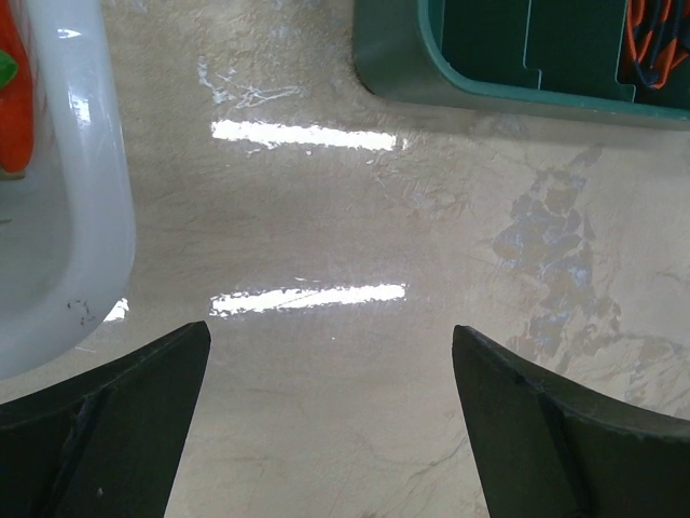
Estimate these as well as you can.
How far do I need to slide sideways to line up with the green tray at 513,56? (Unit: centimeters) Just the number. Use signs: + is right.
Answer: 8.1
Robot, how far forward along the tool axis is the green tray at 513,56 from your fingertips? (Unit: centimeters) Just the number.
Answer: 11.2
